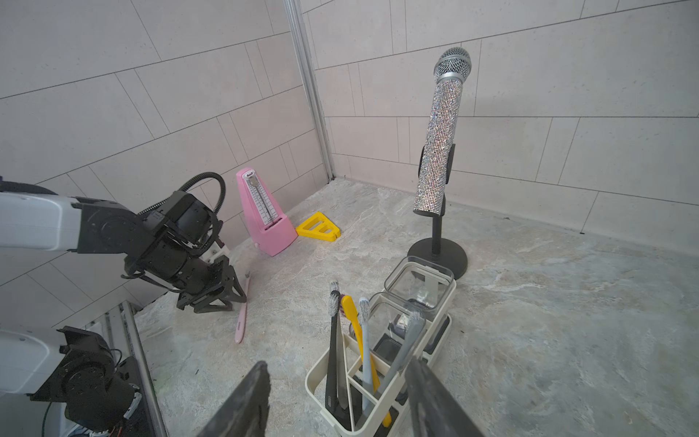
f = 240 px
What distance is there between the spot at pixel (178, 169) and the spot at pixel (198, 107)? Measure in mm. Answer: Around 156mm
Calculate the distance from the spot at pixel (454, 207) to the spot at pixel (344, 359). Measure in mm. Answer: Around 502mm
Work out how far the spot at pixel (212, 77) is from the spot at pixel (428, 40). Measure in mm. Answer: Around 523mm
